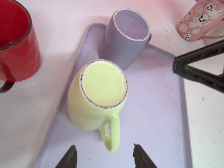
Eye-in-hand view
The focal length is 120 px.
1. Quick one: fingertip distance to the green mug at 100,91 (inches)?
2.2
